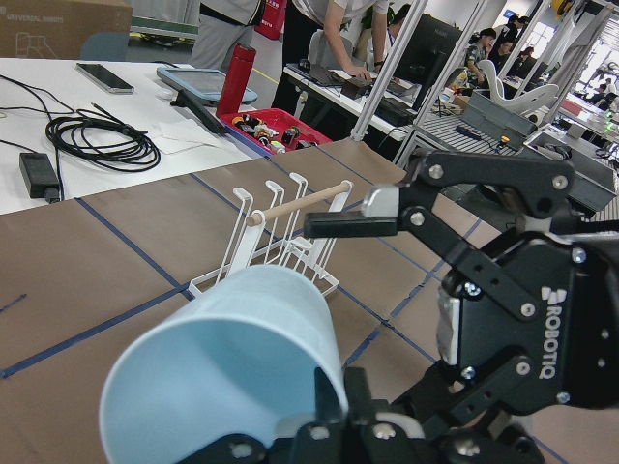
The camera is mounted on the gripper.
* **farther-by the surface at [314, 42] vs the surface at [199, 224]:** 179.2cm
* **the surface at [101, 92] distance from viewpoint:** 120.6cm
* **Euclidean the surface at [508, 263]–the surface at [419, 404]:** 7.6cm
